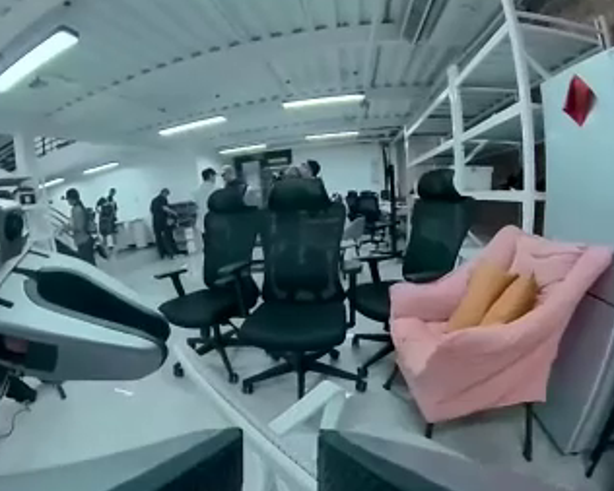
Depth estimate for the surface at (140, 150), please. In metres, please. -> Around 5.018m.
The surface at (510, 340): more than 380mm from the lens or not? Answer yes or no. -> yes
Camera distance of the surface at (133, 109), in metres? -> I'd estimate 4.313m.
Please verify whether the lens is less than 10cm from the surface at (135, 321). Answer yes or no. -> no
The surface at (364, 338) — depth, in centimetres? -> 194.6cm.
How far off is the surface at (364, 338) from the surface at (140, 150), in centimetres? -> Somewhere around 527.0cm.
